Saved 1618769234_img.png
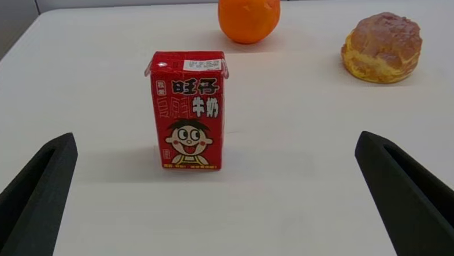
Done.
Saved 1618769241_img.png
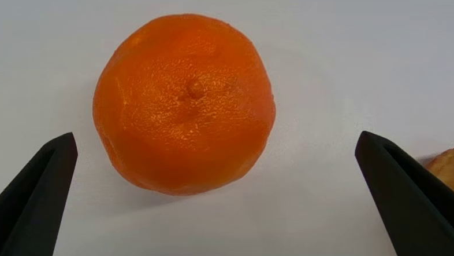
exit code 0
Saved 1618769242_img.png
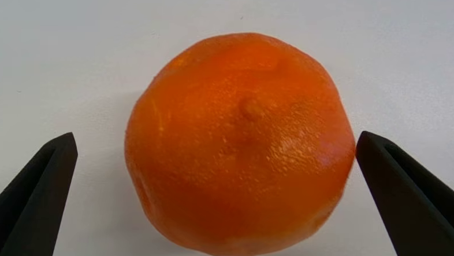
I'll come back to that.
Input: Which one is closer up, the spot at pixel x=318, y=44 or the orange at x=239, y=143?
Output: The orange at x=239, y=143.
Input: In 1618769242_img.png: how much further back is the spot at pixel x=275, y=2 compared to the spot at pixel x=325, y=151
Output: Approximately 9.3 cm.
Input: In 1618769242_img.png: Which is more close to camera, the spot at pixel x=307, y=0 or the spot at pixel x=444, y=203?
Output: The spot at pixel x=444, y=203.
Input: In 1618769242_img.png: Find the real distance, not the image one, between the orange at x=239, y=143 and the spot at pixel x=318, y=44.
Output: Approximately 11.8 cm.
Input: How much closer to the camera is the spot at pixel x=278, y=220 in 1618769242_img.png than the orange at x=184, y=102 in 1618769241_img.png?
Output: 4.2 cm.
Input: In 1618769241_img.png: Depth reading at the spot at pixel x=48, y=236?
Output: Approximately 9.0 cm.
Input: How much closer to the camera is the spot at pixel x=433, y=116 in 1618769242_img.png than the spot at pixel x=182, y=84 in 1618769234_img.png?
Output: 6.3 cm.
